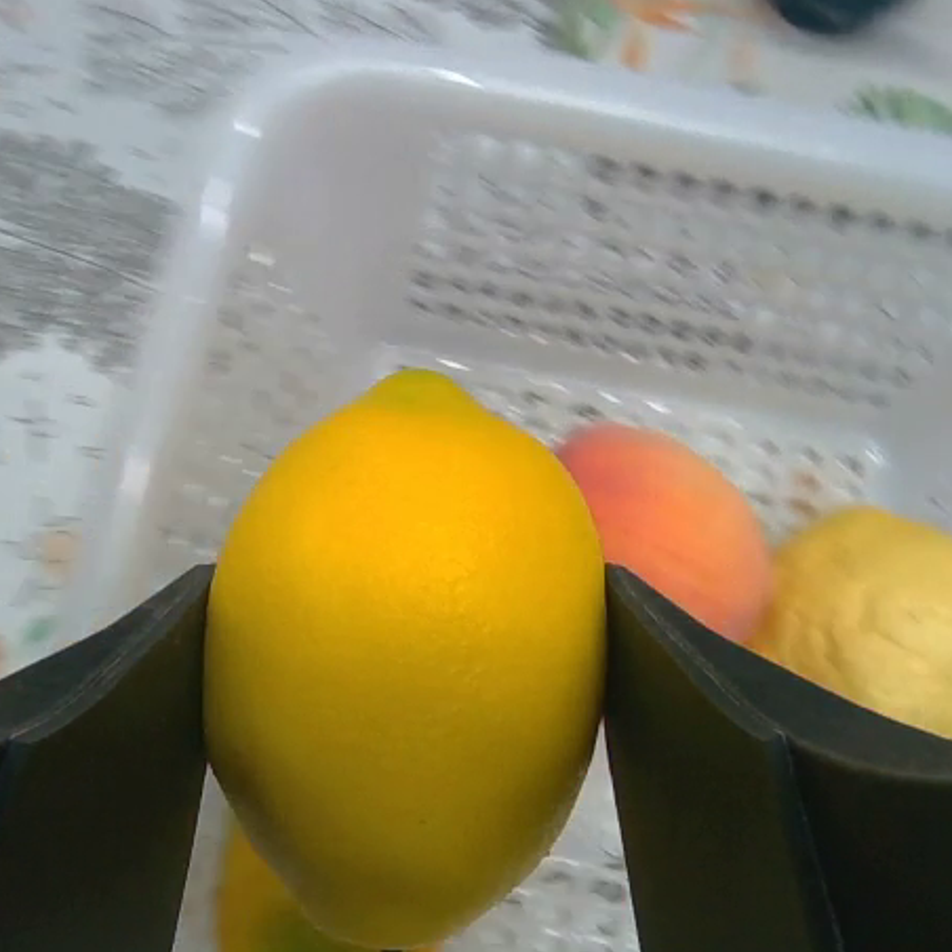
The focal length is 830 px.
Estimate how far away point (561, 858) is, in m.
0.258
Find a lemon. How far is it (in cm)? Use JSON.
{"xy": [285, 940], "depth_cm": 22.0}
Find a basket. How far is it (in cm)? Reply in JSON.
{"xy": [837, 302], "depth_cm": 23.3}
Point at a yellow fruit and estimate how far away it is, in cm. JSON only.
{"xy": [407, 635], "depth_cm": 11.0}
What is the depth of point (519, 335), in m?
0.275
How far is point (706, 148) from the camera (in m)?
0.200
